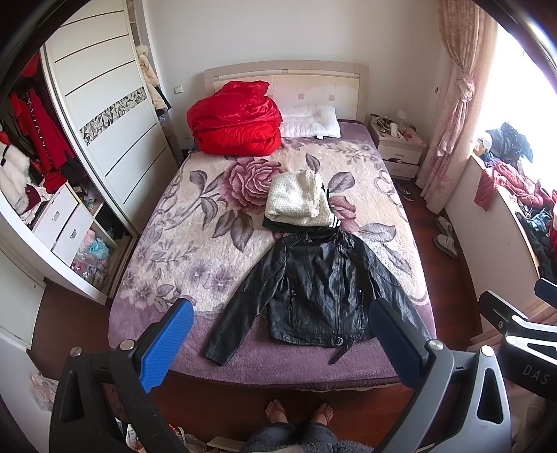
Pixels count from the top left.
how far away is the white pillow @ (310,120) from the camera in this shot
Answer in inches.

78.7 inches.

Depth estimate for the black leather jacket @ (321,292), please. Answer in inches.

38.2 inches.

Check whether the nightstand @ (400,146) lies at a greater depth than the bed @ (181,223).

Yes.

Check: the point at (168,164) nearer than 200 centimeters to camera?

No.

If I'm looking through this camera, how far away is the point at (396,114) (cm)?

210.5 centimeters.

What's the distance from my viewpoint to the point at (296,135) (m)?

1.959 meters.

